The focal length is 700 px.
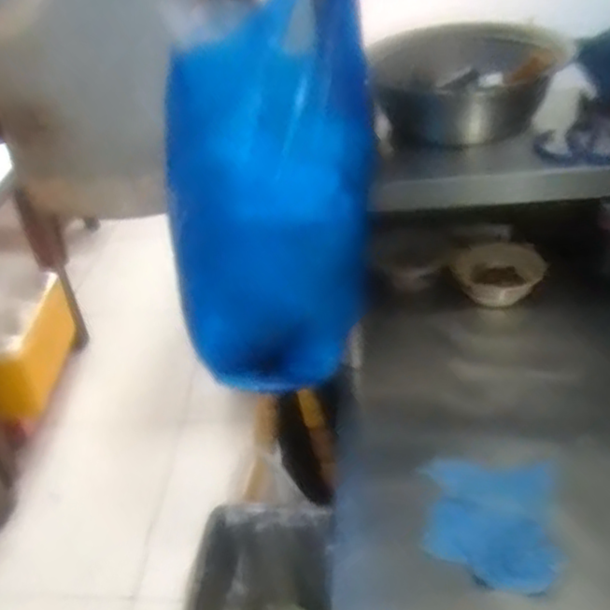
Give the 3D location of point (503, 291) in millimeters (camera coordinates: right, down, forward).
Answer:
(315, -21, 1145)

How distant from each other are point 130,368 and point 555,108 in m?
1.783

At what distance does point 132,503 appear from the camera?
192.1cm

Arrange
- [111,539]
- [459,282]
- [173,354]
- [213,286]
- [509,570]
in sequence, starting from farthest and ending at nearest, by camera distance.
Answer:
1. [173,354]
2. [111,539]
3. [459,282]
4. [213,286]
5. [509,570]

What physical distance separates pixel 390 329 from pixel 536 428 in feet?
0.938

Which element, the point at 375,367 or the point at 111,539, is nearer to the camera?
the point at 375,367

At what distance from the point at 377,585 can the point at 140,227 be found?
2.117 metres

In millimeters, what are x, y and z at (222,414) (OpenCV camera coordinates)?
(-250, 331, 2104)

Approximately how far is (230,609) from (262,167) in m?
0.792

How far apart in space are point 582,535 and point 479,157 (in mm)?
503

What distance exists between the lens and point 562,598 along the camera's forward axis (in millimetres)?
746

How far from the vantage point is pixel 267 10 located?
757 millimetres

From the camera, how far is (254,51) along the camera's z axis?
769 mm

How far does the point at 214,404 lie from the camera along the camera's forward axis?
214.4 cm

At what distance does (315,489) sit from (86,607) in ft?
1.831

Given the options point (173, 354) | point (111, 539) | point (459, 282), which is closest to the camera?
point (459, 282)

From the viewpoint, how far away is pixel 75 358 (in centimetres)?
259.1

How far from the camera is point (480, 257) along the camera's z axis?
1194 millimetres

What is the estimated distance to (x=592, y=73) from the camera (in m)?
1.000

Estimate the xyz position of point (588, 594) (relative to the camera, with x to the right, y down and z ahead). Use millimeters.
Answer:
(297, 304, 749)

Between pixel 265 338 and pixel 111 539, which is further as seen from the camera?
pixel 111 539

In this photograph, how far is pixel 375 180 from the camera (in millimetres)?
910
